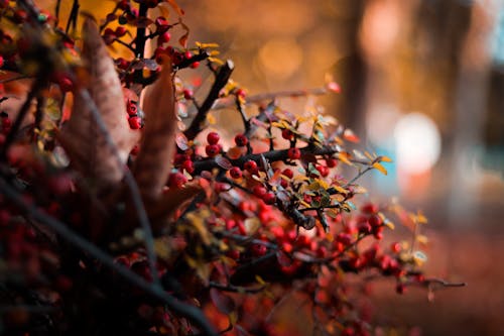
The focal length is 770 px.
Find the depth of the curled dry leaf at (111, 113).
403 mm, roughly.
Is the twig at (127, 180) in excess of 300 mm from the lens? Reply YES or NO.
YES
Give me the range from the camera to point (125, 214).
Looks like 390 mm.
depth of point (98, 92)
It's 401 mm away.
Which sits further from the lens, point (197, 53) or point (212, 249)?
Point (197, 53) is deeper.
